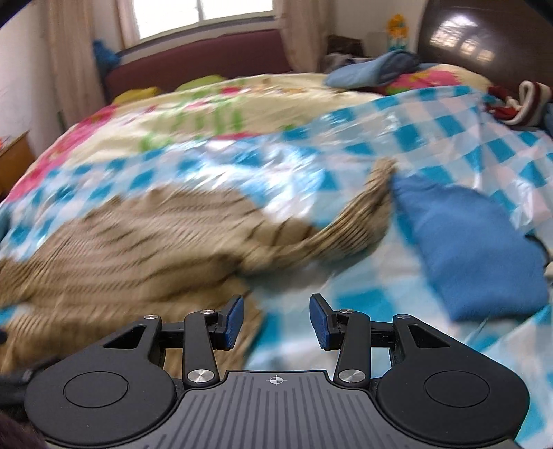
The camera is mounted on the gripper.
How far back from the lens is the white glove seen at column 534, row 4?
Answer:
There isn't a white glove in this view.
